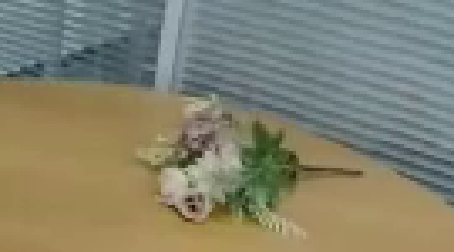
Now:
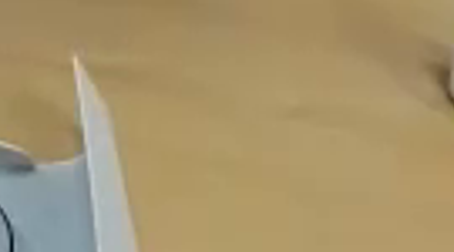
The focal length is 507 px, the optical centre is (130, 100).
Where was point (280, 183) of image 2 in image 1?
out of view
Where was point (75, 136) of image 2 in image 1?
out of view
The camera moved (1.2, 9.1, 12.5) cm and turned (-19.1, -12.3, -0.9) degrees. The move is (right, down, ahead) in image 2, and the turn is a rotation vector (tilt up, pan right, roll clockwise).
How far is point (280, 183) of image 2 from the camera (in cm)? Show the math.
In image 1: out of view, so can't triangulate
Depth by eye: about 21.4 cm
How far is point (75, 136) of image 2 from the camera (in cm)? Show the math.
In image 1: out of view, so can't triangulate
Depth by eye: about 23.0 cm
